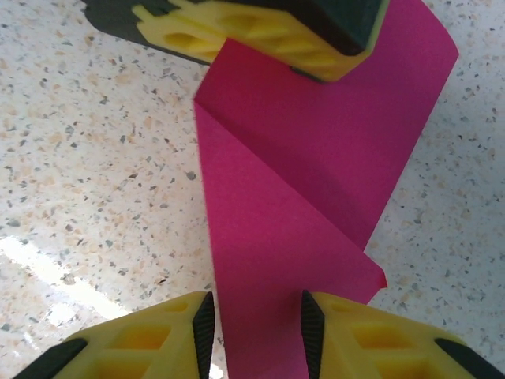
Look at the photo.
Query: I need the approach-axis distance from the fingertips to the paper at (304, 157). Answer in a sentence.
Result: That'd be 4.2 centimeters.
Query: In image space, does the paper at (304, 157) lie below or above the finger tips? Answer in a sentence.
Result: In the picture, the paper at (304, 157) is above the finger tips.
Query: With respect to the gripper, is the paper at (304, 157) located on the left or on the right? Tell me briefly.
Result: Right for the paper at (304, 157).
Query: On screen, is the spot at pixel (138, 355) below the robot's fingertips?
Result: Yes.
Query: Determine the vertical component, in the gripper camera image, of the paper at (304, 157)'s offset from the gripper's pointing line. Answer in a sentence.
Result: It's 3.3 centimeters up.
